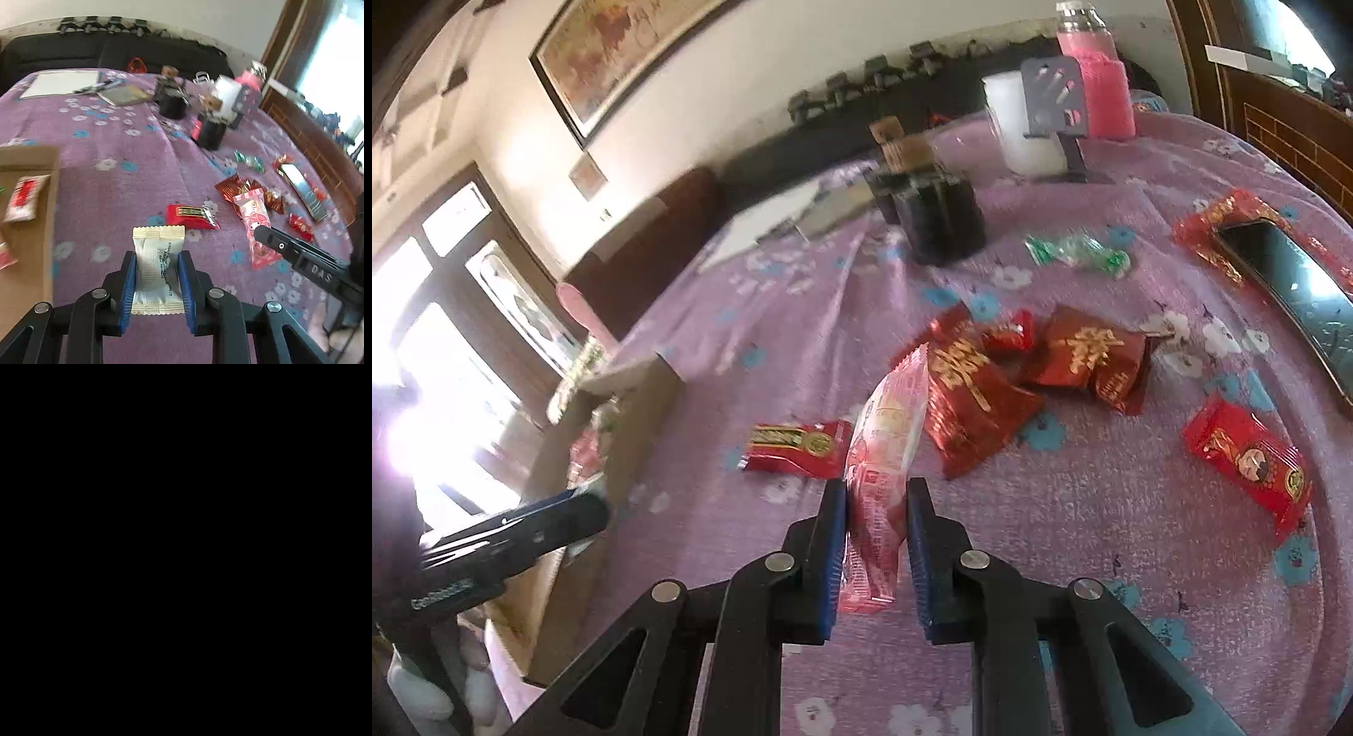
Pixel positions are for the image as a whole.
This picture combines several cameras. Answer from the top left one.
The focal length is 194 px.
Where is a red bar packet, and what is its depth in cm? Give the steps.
Pixel: (192, 216)
Edge pixels: (191, 228), (194, 206)
Apparent span = sqrt((194 - 191)**2 + (228 - 206)**2) = 22 px
Actual span ~ 2.6 cm
Depth = focal length * actual span / apparent span = 194 * 2.6 / 22 = 22.9 cm
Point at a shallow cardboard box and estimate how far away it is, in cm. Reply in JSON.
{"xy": [53, 188], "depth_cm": 17.0}
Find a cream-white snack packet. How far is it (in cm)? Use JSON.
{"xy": [157, 267], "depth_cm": 11.4}
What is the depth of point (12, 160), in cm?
19.1
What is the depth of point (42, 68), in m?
0.920
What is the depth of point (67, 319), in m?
0.065
